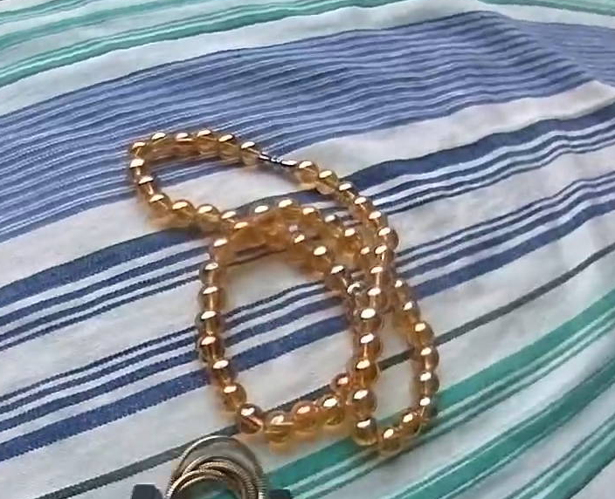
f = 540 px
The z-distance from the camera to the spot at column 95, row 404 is 12.2 cm.
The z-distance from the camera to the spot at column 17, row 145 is 15.5 cm.
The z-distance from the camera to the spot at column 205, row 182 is 16.0 cm.
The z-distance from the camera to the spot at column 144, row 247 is 14.6 cm.
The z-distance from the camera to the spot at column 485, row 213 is 18.3 cm.
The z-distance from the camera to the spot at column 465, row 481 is 13.5 cm.
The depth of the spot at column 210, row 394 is 13.1 cm.
